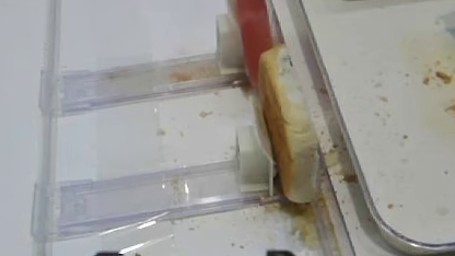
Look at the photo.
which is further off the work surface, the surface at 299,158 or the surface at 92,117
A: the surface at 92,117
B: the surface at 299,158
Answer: B
